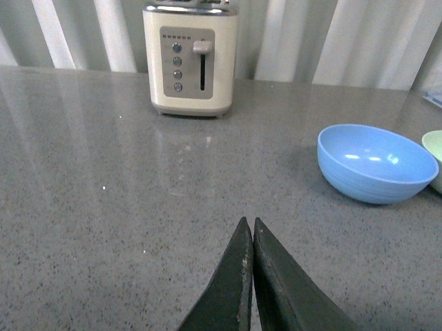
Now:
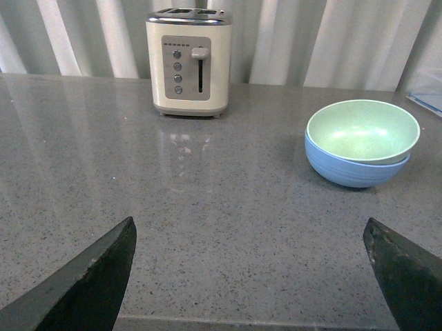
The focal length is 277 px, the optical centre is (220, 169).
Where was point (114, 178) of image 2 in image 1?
[104, 188]
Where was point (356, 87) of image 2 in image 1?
[369, 86]
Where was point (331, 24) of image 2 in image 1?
[344, 17]
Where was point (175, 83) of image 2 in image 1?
[174, 79]
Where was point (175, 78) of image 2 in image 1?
[174, 74]
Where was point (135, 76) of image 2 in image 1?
[133, 70]
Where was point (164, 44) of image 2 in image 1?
[163, 36]
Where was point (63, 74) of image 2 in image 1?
[56, 66]
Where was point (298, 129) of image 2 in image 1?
[308, 131]
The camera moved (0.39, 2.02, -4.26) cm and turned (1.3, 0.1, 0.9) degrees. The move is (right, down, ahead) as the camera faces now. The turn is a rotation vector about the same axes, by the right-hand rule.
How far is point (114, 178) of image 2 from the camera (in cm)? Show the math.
Same point in image 1: (104, 188)
Lens distortion: small
Without the rotation = (104, 188) rotated by (-1.3, -0.1, -0.9) degrees = (104, 196)
Parallax in y = 196 - 178 = 18 px
Pixels from centre = 196 - 169 = 27 px
Depth = (focal length * move down - pixels from centre * move ahead) / parallax = (277 * 2.02 - 27 * (-4.26)) / 18 = (559.54 - (-115.02)) / 18 = 674.56 / 18 = 37.5 cm
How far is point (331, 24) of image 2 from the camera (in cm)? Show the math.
Same point in image 1: (344, 17)
Lens distortion: small
Without the rotation = (344, 17) rotated by (-1.3, -0.1, -0.9) degrees = (340, 23)
Parallax in x = 340 - 331 = 9 px, too small to triangulate
Depth by eye: about 68.8 cm
